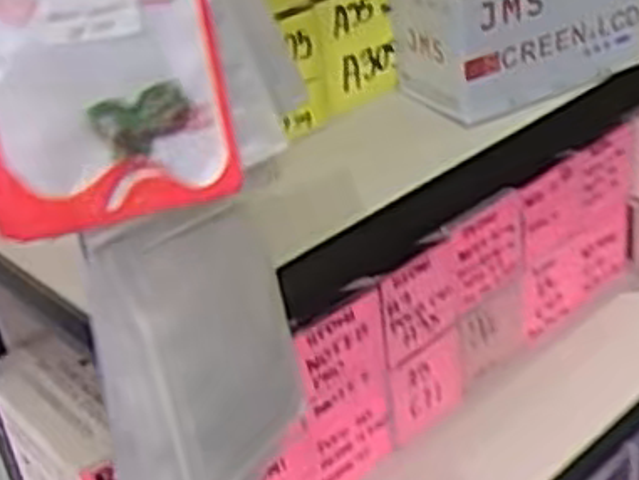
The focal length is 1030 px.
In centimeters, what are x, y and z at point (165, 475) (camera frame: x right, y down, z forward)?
(-7.6, 11.6, 52.4)

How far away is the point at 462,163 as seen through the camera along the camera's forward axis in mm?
670

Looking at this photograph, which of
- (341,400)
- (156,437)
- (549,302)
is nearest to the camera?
(156,437)

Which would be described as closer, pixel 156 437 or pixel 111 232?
pixel 111 232

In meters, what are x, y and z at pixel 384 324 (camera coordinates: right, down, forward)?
(0.055, 0.071, 0.869)

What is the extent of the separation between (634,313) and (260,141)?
2.321ft

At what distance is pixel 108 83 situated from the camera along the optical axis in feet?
1.404

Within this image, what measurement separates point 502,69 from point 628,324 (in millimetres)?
450

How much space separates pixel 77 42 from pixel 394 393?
556 mm

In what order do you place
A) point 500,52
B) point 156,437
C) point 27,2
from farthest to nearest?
point 500,52
point 156,437
point 27,2

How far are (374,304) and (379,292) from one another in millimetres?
10

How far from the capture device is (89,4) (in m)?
0.420

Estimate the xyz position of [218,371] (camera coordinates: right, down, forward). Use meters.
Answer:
(-0.052, 0.069, 0.550)

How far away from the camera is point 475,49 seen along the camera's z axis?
0.698 m

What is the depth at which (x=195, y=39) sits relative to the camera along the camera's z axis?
0.445 m

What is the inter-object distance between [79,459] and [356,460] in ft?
0.907

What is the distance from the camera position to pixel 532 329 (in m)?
1.032

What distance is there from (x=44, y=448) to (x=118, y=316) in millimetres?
288

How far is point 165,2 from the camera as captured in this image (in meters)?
0.435

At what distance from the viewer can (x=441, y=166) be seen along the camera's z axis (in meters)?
0.663

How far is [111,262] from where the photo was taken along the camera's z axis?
472 millimetres

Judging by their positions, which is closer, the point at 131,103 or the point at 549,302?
the point at 131,103

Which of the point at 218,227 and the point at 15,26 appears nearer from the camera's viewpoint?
the point at 15,26
